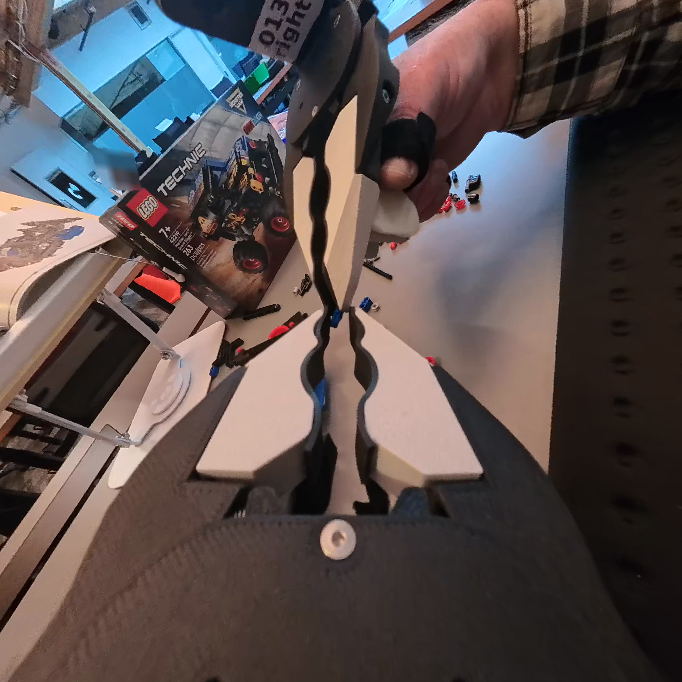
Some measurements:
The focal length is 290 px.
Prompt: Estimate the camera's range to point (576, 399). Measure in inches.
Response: 5.7 inches

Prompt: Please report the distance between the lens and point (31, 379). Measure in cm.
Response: 109.2 centimeters

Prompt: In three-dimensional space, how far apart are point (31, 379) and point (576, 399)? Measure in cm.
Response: 161.3 centimeters

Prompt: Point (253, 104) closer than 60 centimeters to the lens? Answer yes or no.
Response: Yes

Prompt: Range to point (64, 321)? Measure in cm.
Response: 29.4 centimeters

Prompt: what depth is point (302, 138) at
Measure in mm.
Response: 173 millimeters

